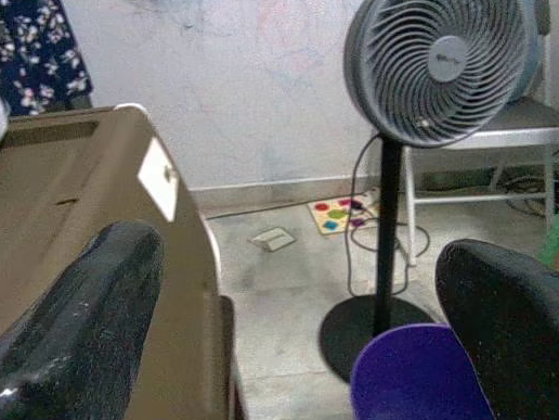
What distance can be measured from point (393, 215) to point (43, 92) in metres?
0.862

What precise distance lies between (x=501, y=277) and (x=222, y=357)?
34.6 cm

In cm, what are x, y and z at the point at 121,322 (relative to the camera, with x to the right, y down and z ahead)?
(-2.7, 1.9, 7.3)

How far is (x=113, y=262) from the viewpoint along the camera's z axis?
0.075m

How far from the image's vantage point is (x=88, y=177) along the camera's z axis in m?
0.298

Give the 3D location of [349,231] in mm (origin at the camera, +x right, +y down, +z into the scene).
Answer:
(222, 70, 1411)

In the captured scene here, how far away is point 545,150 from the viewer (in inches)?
49.29

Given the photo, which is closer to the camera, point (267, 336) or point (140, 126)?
point (140, 126)

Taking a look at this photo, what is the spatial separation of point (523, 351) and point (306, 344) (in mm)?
1033

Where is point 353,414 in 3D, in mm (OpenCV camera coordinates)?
(100, 276, 586)

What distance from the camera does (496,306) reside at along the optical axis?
7.9 cm

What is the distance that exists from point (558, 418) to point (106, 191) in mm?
279

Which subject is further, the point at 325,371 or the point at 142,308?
the point at 325,371

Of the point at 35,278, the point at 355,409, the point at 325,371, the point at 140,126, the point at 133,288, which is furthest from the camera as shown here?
the point at 325,371

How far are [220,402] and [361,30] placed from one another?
19.37 inches

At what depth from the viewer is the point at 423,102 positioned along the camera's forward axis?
0.649 meters

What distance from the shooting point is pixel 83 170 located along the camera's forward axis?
12.23 inches

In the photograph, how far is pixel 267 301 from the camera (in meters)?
1.186

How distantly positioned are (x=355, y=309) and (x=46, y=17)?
1015 mm

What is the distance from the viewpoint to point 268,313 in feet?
3.779

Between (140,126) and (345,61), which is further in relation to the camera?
(345,61)

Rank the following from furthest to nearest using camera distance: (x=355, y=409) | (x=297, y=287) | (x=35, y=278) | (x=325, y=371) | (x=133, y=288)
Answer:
(x=297, y=287), (x=325, y=371), (x=355, y=409), (x=35, y=278), (x=133, y=288)

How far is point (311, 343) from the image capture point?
106.0 centimetres
